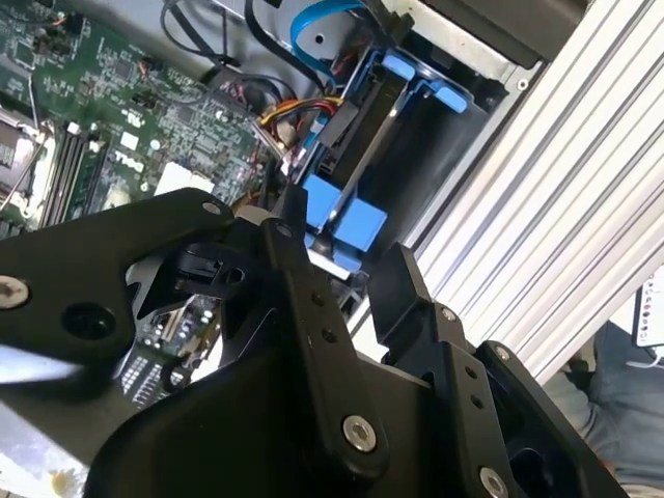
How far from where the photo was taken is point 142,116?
0.349 metres

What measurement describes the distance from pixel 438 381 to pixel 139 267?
2.70 inches

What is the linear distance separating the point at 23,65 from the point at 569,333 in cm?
57.9

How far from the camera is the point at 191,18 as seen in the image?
32.6cm

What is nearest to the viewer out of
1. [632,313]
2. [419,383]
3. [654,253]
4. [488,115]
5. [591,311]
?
[419,383]

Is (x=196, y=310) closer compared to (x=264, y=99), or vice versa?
(x=264, y=99)

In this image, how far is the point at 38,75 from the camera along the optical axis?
0.340 m

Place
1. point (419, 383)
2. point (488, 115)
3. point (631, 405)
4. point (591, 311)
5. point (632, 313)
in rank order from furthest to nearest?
1. point (631, 405)
2. point (632, 313)
3. point (591, 311)
4. point (488, 115)
5. point (419, 383)

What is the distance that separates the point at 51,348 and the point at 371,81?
190 millimetres

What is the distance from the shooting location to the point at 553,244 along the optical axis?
15.81 inches

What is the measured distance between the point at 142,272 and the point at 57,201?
36.7 centimetres

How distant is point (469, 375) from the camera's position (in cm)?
9.3

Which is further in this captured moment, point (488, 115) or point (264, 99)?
point (264, 99)

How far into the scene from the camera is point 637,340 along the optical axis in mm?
567

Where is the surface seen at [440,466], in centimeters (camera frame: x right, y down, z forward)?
(2.0, 3.9, 7.3)

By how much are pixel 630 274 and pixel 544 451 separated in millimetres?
411

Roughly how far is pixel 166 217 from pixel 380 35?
0.136 m

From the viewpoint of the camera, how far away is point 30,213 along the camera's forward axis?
0.386 m

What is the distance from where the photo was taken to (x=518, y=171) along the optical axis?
1.232 feet

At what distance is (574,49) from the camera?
334 millimetres

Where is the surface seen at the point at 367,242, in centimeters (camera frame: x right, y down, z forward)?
(2.1, -0.3, 23.7)

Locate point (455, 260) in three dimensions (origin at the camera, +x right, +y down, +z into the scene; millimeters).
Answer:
(126, 13, 414)

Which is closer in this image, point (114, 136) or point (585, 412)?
point (114, 136)
